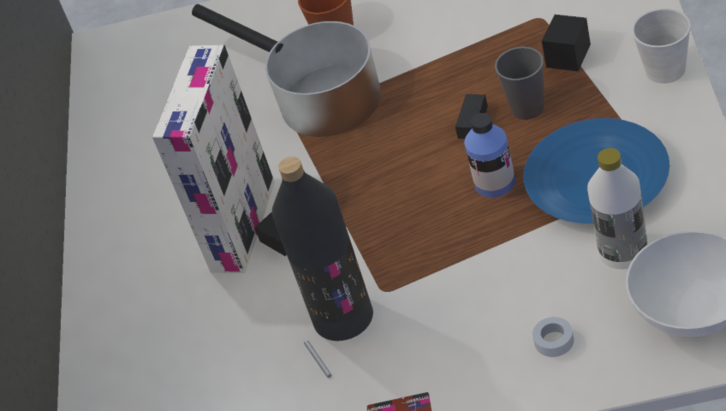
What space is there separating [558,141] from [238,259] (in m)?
0.508

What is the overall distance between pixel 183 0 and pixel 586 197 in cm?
216.2

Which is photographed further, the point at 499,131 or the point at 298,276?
the point at 499,131

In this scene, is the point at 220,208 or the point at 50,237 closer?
the point at 220,208

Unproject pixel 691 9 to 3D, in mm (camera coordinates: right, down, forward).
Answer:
(776, -463, 3850)

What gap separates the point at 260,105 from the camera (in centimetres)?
265.9

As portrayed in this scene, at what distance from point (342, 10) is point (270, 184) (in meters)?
0.331

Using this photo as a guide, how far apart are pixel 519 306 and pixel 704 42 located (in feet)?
5.565

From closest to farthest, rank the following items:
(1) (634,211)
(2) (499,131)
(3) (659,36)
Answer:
1. (1) (634,211)
2. (2) (499,131)
3. (3) (659,36)

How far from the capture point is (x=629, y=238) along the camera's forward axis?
221.8 cm

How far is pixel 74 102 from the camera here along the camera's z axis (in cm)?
276.7

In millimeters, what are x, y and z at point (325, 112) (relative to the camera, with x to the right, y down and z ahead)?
(-58, -145, 2534)

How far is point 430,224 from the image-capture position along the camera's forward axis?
239.6 centimetres

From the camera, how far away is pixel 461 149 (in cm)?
249.0

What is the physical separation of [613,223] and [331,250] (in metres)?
0.383

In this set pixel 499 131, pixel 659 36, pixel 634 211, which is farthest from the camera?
pixel 659 36

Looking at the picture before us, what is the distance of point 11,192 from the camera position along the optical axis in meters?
2.322

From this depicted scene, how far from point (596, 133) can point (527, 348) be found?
40.1 centimetres

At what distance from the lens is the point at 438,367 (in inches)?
87.09

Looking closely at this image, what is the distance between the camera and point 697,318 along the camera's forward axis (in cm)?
217.0

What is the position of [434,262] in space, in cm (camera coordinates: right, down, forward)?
(10.3, 8.2, 234.4)

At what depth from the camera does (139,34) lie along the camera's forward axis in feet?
9.370
